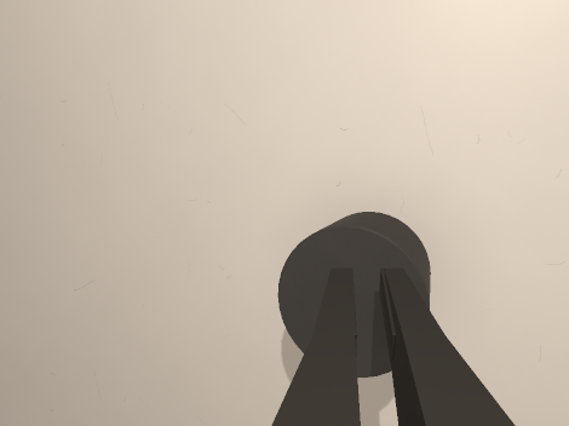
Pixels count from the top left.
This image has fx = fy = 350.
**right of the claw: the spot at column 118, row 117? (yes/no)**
No.

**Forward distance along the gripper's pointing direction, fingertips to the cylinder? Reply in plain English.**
The cylinder lies ahead of the gripper tips, along the gripper axis, by 1.3cm.

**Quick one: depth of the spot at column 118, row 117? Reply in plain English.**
In camera coordinates, the spot at column 118, row 117 has a depth of 22.8cm.

